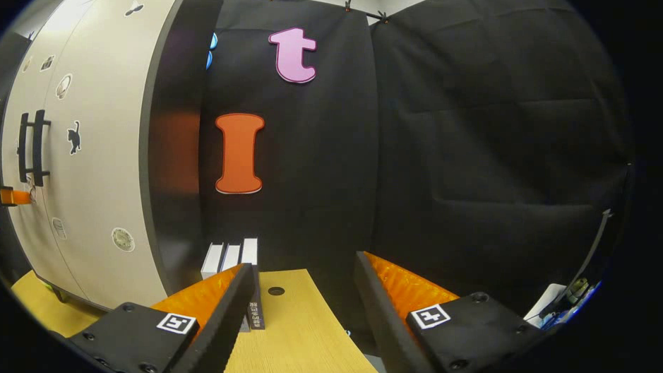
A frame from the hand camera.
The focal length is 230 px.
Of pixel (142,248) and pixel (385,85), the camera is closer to pixel (142,248).
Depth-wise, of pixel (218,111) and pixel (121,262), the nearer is pixel (121,262).
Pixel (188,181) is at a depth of 18.0 inches.
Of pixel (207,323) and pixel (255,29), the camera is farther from pixel (255,29).
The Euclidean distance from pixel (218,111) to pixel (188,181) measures 14.1 inches.
